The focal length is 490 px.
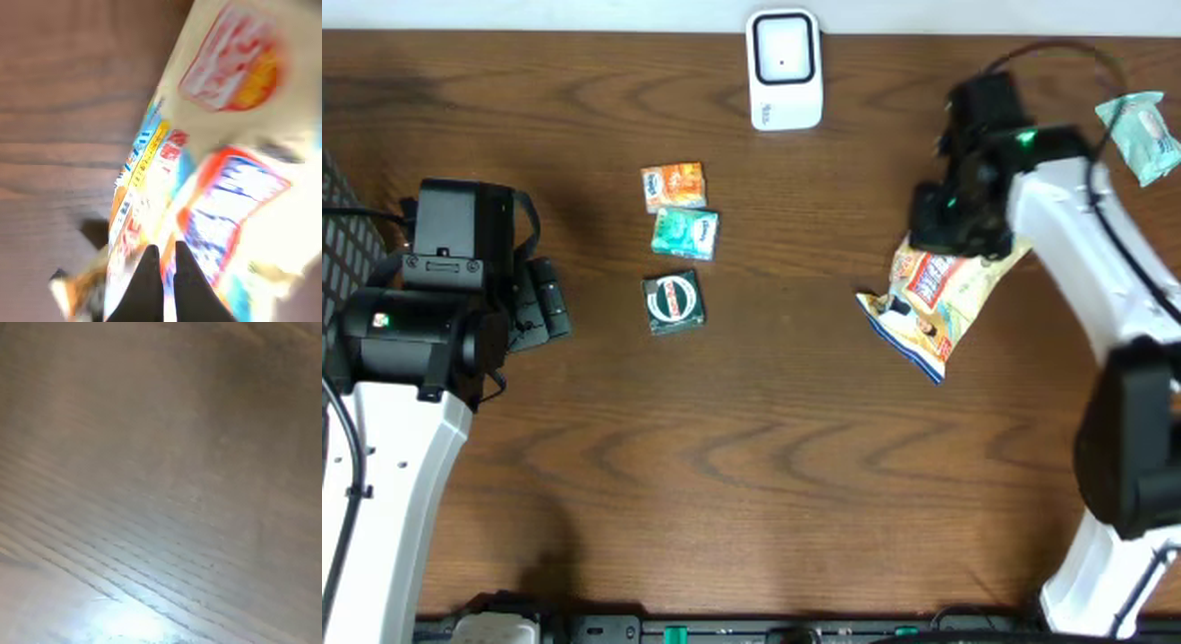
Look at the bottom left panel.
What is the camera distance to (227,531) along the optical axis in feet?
0.983

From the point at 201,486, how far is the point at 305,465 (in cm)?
6.4

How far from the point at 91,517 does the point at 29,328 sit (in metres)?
0.131

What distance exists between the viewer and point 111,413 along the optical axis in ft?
1.019

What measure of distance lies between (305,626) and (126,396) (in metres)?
0.177

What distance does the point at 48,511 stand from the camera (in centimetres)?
31.3

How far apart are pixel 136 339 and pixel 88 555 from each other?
0.140 meters

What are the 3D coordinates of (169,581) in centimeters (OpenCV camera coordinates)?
(0.5, 6.0, 30.3)

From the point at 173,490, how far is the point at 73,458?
0.067 meters

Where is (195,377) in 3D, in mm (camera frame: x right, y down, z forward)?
(22, -66, 305)

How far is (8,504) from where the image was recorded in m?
0.317

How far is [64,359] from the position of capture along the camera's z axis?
1.035 feet

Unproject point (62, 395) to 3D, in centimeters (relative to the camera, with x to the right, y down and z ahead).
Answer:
(-6.3, -5.7, 31.5)

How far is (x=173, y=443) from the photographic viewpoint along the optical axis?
1.002 feet

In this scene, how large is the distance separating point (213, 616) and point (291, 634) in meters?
0.046

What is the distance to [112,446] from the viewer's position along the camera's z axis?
310 millimetres

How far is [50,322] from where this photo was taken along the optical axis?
31.8 cm

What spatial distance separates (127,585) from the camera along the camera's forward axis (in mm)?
306
